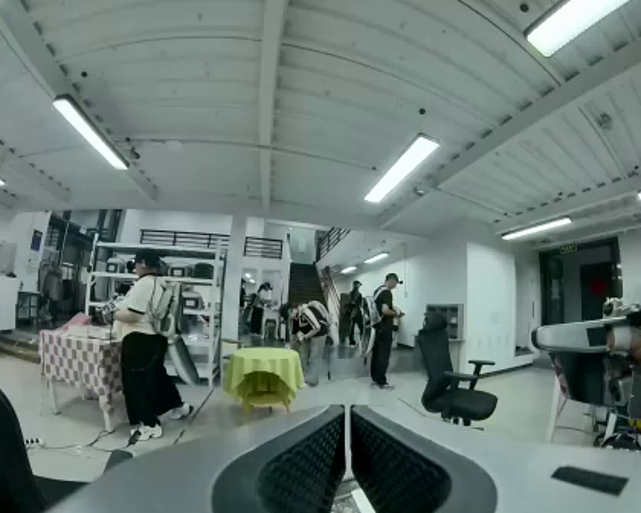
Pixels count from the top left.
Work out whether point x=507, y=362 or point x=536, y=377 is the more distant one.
point x=507, y=362
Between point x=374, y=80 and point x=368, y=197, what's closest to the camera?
point x=374, y=80
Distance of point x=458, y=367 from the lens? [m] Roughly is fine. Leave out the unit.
3.2
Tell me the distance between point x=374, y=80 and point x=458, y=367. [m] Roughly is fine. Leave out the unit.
4.2
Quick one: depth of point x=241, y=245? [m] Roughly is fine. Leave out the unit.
3.7
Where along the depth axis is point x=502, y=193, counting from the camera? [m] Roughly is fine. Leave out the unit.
2.8
